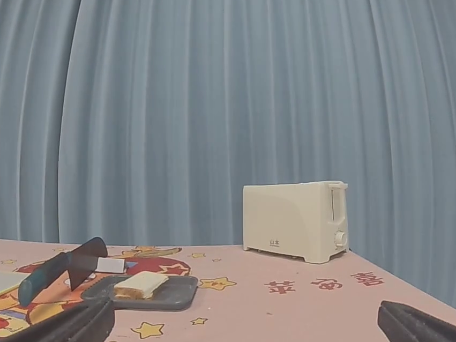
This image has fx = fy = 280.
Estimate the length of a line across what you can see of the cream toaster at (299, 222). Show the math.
Physical span ~ 23.4 cm
Edge pixels: (243, 223), (346, 222)
Span in pixels = sqrt((346 - 243)**2 + (223 - 222)**2) = 103 px
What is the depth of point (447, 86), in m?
1.270
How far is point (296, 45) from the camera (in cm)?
127.0
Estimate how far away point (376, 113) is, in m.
1.264
